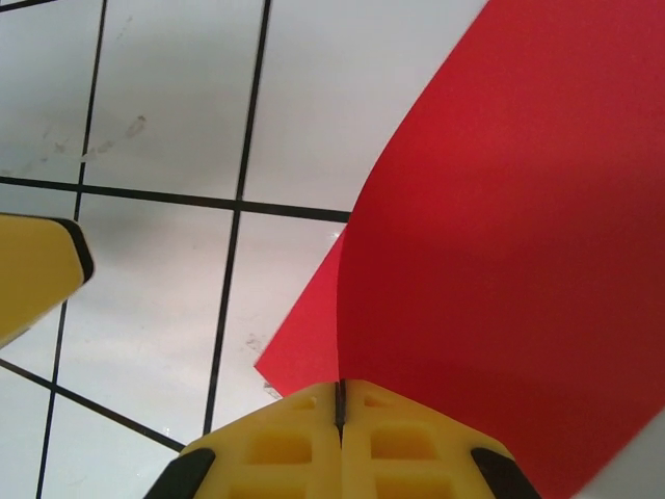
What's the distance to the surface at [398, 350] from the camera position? 12.7 cm.
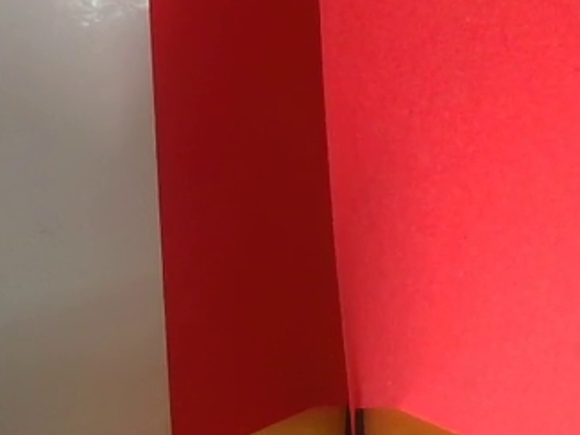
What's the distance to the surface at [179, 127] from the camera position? 8.0 cm.
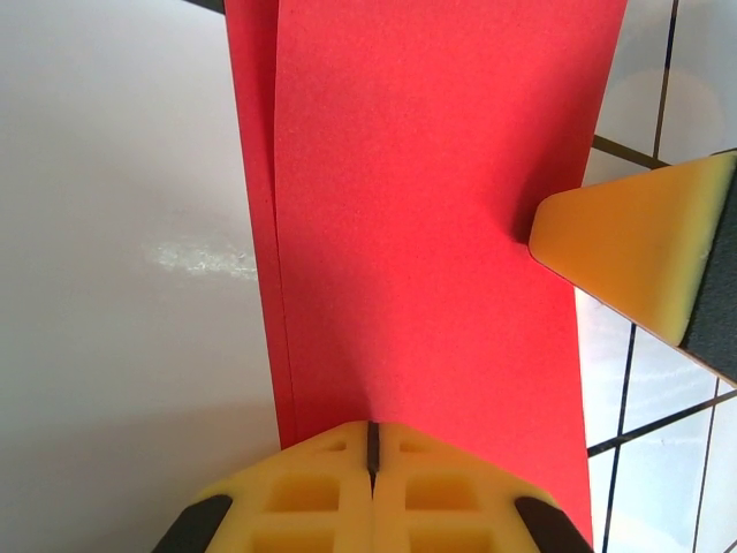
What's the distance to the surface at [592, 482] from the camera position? 15.8 cm.
